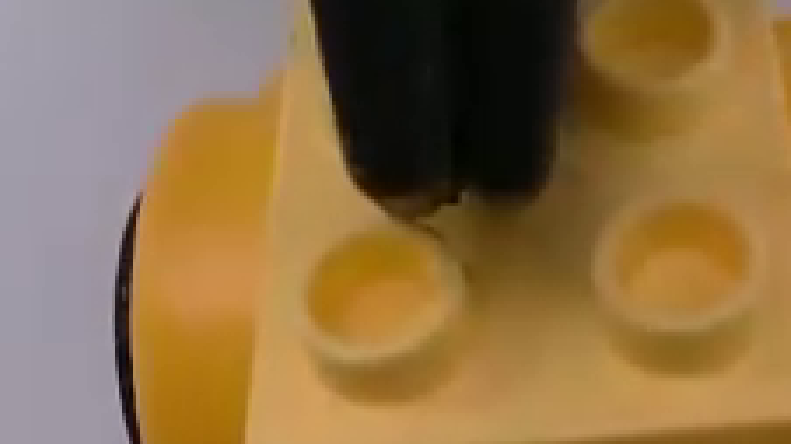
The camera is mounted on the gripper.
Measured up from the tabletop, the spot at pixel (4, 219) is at 0.0 in.
